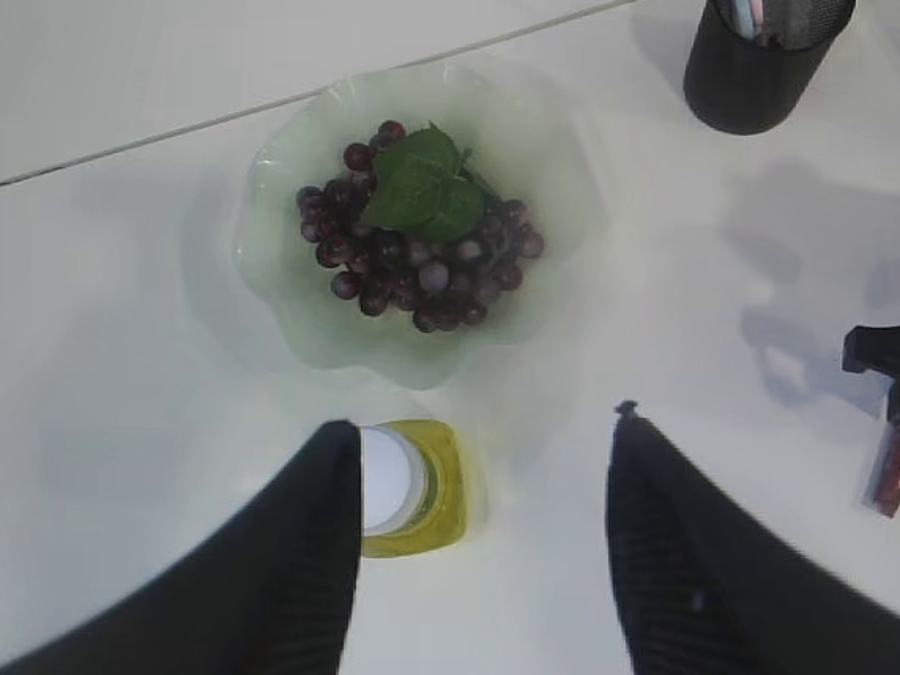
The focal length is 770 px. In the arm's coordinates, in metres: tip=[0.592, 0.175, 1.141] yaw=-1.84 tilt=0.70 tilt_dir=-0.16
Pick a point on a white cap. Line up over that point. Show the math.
White cap: pixel (393, 462)
Where the gripper would land: (527, 522)
Error right in the image: about -0.048 m
Error up in the image: about 0.018 m
Image right, in the arm's axes = (cos(yaw), sin(yaw)) = (cos(-1.84), sin(-1.84)) = (-0.266, -0.964)
Image up, in the arm's axes = (-sin(yaw), cos(yaw)) = (0.964, -0.266)
Move = error right * image right + error up * image up = -0.048 * (-0.266, -0.964) + 0.018 * (0.964, -0.266) = (0.030, 0.041) m
Target = tip + move = (0.592, 0.175) + (0.030, 0.041) = (0.622, 0.216) m
Length of the move = sqrt(0.030^2 + 0.041^2) = 0.051 m
Lined up before moving (within 0.02 m)? 0.051 >= 0.02, so no
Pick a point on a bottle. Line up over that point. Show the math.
Bottle: pixel (416, 489)
Where the gripper would land: (527, 522)
Error right in the image: about -0.039 m
Error up in the image: about 0.009 m
Image right, in the arm's axes = (cos(yaw), sin(yaw)) = (cos(-1.84), sin(-1.84)) = (-0.266, -0.964)
Image up, in the arm's axes = (-sin(yaw), cos(yaw)) = (0.964, -0.266)
Move = error right * image right + error up * image up = -0.039 * (-0.266, -0.964) + 0.009 * (0.964, -0.266) = (0.019, 0.035) m
Target = tip + move = (0.592, 0.175) + (0.019, 0.035) = (0.611, 0.210) m
Length of the move = sqrt(0.019^2 + 0.035^2) = 0.040 m
Lined up before moving (within 0.02 m)? 0.040 >= 0.02, so no
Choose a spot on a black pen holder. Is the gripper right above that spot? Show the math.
Black pen holder: pixel (746, 84)
Where the gripper would land: (527, 522)
Error right in the image: about 0.143 m
Error up in the image: about 0.264 m
Image right, in the arm's axes = (cos(yaw), sin(yaw)) = (cos(-1.84), sin(-1.84)) = (-0.266, -0.964)
Image up, in the arm's axes = (-sin(yaw), cos(yaw)) = (0.964, -0.266)
Move = error right * image right + error up * image up = 0.143 * (-0.266, -0.964) + 0.264 * (0.964, -0.266) = (0.216, -0.208) m
Target = tip + move = (0.592, 0.175) + (0.216, -0.208) = (0.808, -0.033) m
Length of the move = sqrt(0.216^2 + (-0.208)^2) = 0.300 m
Lined up (within 0.02 m)? 0.300 >= 0.02, so no
